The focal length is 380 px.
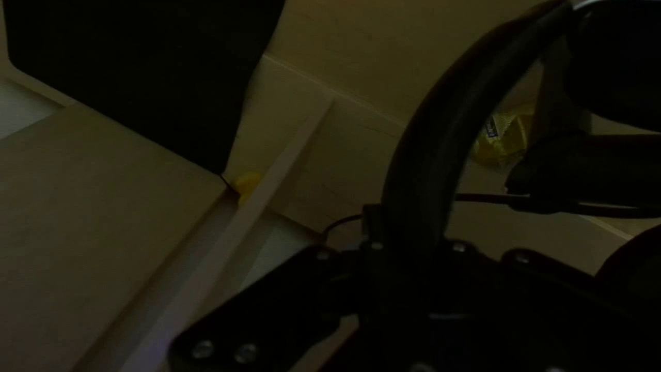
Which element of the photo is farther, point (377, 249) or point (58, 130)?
point (58, 130)

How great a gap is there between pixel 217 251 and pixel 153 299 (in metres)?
0.272

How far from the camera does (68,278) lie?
45.2 cm

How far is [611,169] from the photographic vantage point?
8.80 inches

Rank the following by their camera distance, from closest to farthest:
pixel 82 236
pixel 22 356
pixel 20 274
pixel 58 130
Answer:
pixel 22 356, pixel 20 274, pixel 82 236, pixel 58 130

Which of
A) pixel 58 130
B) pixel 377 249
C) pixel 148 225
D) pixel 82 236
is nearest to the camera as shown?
pixel 377 249

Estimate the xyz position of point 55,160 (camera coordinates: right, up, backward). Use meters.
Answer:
(-0.405, 0.040, -0.559)

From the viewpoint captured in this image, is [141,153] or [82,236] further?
[141,153]

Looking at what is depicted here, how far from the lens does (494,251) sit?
2.040 ft

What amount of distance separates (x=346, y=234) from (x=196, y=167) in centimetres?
28.6

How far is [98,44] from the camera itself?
1.920 feet

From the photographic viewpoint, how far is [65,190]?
531 millimetres

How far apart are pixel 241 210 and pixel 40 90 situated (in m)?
0.583

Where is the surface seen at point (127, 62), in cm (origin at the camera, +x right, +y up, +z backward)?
(-31.5, 19.5, -58.9)

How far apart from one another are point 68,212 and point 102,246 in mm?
71

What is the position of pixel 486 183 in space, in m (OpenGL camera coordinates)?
(0.227, 0.006, -0.550)

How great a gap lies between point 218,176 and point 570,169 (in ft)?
1.799

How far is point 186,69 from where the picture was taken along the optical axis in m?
0.570

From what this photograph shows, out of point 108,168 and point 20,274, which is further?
point 108,168

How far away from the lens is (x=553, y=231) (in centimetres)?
57.4

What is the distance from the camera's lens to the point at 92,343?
1.362 feet

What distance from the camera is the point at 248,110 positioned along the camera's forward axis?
586mm

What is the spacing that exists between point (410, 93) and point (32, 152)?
550 millimetres
